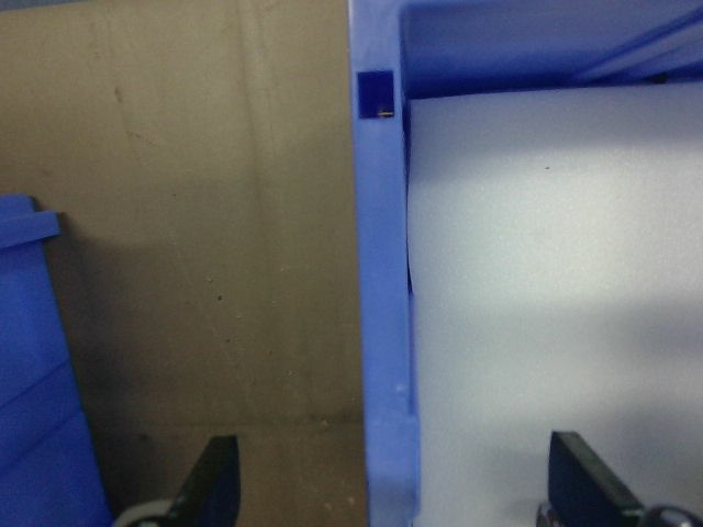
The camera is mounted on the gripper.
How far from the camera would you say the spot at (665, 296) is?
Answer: 9.0 in
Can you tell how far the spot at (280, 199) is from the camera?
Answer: 10.1 in
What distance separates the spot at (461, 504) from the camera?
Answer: 10.2 in
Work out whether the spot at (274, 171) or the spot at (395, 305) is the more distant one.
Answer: the spot at (274, 171)
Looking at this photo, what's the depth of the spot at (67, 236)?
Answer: 10.7 in
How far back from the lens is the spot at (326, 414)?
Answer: 11.1 in
